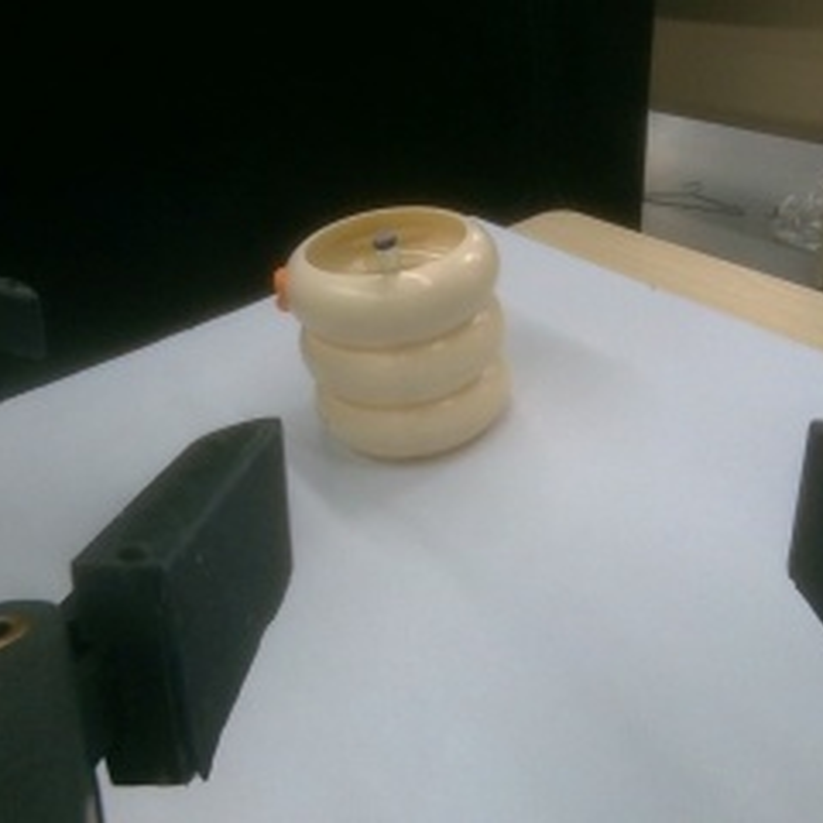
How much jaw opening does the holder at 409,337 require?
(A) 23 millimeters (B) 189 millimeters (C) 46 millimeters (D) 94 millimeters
(D) 94 millimeters
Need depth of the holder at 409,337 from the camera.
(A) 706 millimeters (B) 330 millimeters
(B) 330 millimeters
